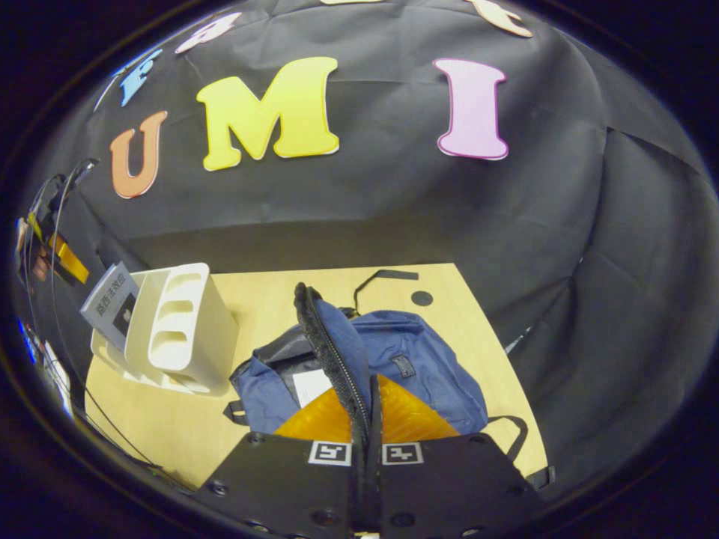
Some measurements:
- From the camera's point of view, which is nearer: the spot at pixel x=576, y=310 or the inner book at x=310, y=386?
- the inner book at x=310, y=386
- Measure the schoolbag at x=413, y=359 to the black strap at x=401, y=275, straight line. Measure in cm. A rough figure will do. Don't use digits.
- thirty-three centimetres
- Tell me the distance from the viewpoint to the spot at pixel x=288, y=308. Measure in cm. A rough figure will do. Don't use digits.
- fifty-eight centimetres
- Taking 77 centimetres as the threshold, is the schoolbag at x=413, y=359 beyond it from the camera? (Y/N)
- N
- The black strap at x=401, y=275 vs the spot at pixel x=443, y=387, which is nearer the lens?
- the spot at pixel x=443, y=387
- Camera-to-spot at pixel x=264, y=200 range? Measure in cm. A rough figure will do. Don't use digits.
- fifty-seven centimetres
